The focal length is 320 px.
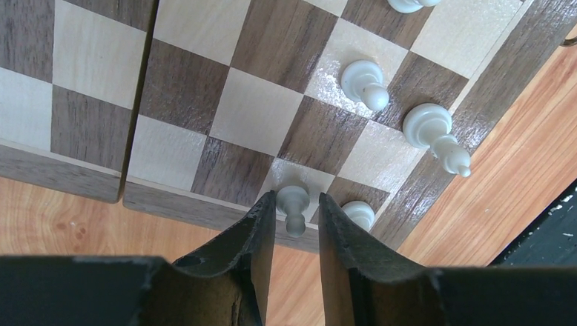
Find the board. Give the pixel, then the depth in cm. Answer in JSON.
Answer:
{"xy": [91, 47], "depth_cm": 11.3}

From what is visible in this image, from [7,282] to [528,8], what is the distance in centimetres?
15.6

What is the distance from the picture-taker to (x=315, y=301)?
0.240 meters

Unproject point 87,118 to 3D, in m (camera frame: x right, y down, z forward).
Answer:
(-0.078, -0.017, 0.126)

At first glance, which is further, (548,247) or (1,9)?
(548,247)

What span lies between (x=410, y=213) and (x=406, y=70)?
3.01 inches

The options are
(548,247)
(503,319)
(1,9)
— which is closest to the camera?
(503,319)

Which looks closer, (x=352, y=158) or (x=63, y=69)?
(x=63, y=69)

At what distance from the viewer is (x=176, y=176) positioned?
0.469 feet

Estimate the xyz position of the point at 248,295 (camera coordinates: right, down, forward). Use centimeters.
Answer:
(-0.8, 2.5, 6.2)

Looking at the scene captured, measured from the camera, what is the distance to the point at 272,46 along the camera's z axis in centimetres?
11.5

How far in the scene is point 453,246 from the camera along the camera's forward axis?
215 mm

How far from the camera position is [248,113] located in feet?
0.422

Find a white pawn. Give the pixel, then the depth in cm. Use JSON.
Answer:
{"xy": [293, 200], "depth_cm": 14.5}

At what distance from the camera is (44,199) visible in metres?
0.178

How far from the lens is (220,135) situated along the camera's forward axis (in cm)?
13.3

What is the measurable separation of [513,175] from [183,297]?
20.8 cm

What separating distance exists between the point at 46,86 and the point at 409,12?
0.134 metres

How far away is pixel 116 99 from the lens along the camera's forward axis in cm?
12.3
